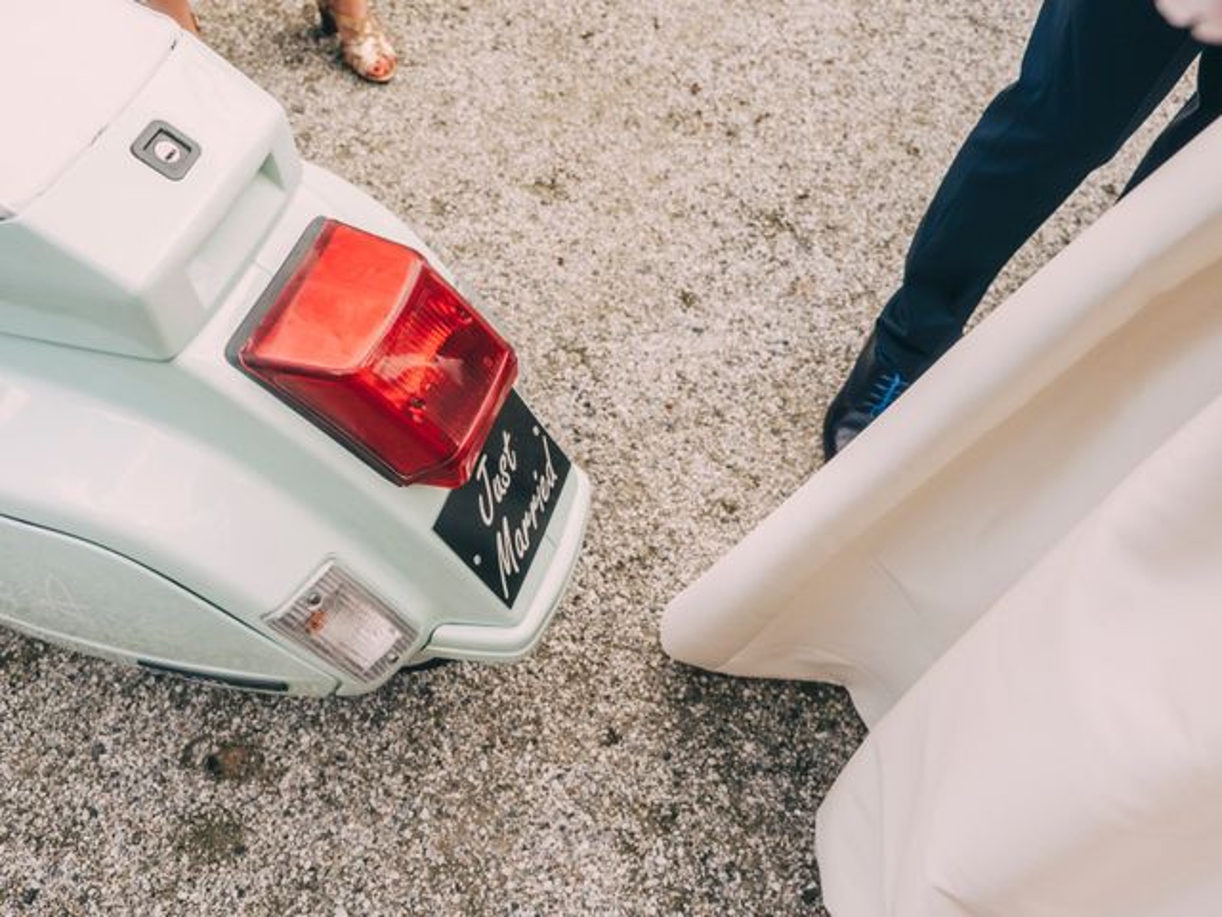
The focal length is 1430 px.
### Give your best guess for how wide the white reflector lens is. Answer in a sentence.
The estimated width of the white reflector lens is 0.056 m.

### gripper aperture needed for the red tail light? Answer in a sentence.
A gripper closing on the red tail light needs an opening of about 0.119 m.

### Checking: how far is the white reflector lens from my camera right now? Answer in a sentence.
The range from the camera to the white reflector lens is 0.991 m.

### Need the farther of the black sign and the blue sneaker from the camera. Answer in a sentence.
From the camera's viewpoint, the farther of the black sign and the blue sneaker is the blue sneaker.

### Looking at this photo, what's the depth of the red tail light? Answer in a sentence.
Looking through the camera, the red tail light is about 0.886 m away.

